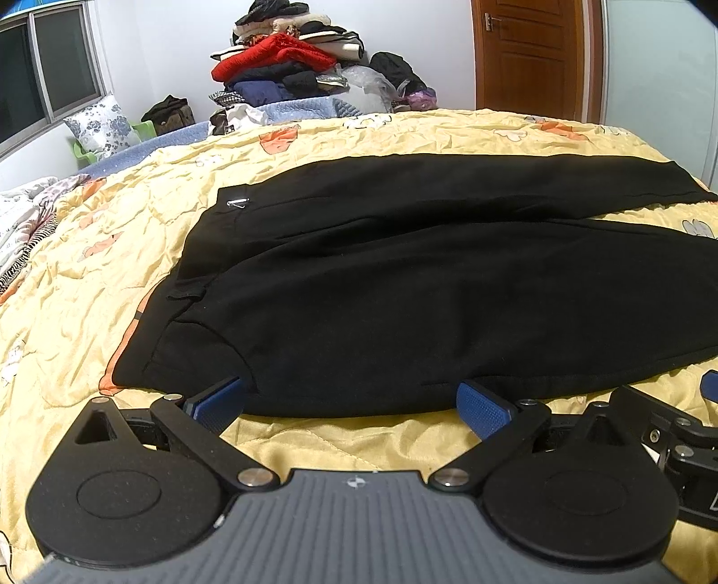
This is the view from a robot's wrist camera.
Please tell me the depth of point 494,61 as seen from the camera.
Answer:
Estimated at 1.819 m.
Has point 290,318 got more than 0.1 m of space between it and the camera?
Answer:
yes
Point 164,107 — depth?
Answer:
It's roughly 2.186 m from the lens.
